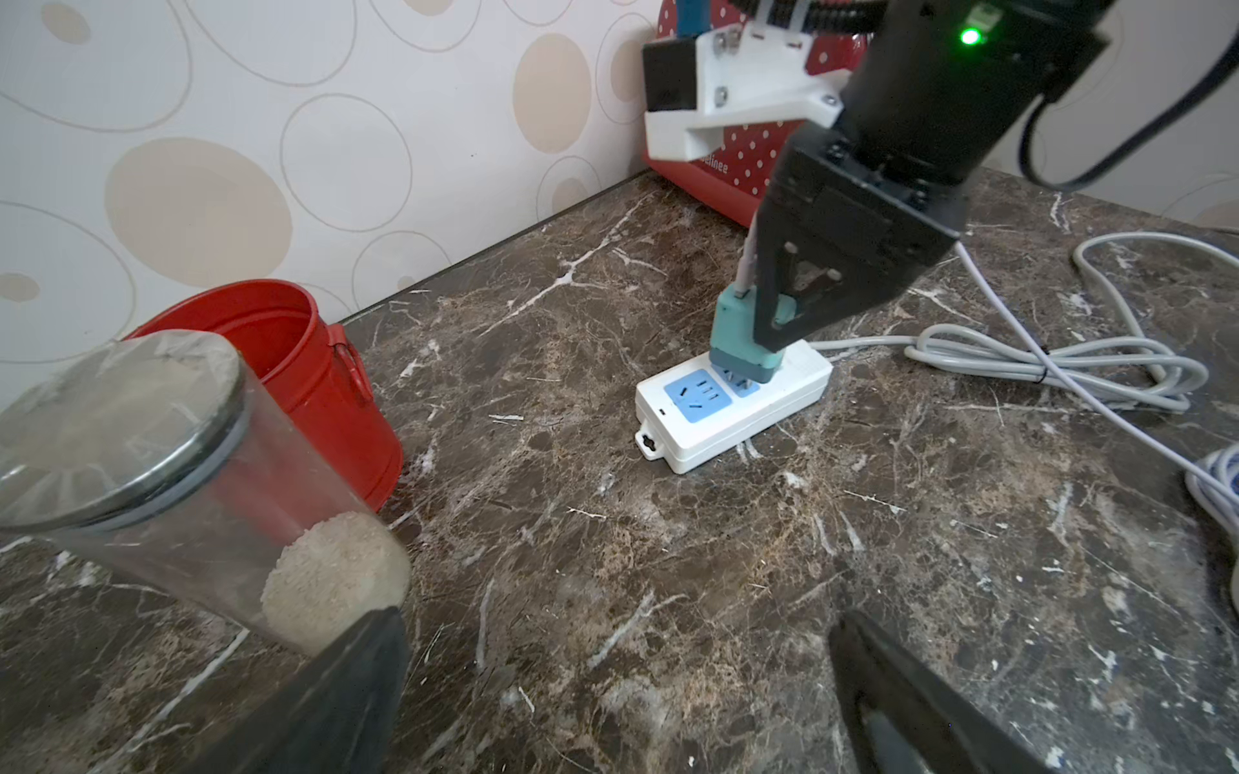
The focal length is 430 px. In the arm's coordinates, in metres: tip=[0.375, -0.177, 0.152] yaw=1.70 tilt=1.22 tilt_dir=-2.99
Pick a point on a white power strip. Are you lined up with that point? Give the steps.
White power strip: at (699, 412)
Going straight down, the gripper lands at: (632, 729)
Error right in the image: about 0.046 m
Error up in the image: about 0.141 m
Image right, in the arm's axes = (cos(yaw), sin(yaw)) = (cos(1.70), sin(1.70)) = (-0.129, 0.992)
Image up, in the arm's axes = (-sin(yaw), cos(yaw)) = (-0.992, -0.129)
Move = error right * image right + error up * image up = 0.046 * (-0.129, 0.992) + 0.141 * (-0.992, -0.129) = (-0.146, 0.027) m
Target = tip + move = (0.375, -0.177) + (-0.146, 0.027) = (0.229, -0.150) m
Length of the move = sqrt((-0.146)^2 + 0.027^2) = 0.148 m
Lined up (within 0.02 m)? 0.148 >= 0.02, so no
